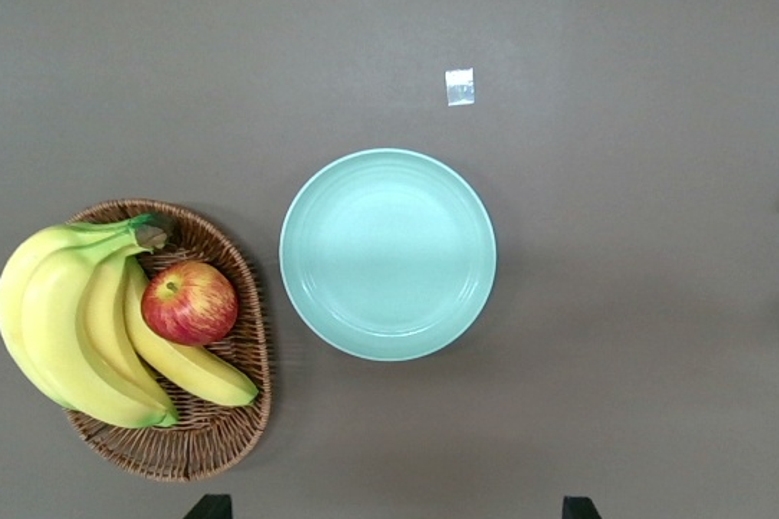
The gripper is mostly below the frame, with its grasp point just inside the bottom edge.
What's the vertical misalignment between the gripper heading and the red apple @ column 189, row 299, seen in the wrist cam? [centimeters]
up by 3.4 cm
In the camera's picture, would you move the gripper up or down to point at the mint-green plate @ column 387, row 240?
up
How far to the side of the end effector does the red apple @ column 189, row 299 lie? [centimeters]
left by 19.7 cm
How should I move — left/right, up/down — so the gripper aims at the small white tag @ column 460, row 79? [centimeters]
right by 3.3 cm, up by 22.7 cm
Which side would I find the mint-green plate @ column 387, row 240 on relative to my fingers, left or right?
left
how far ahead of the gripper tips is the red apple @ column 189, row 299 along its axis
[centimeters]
30.8 cm
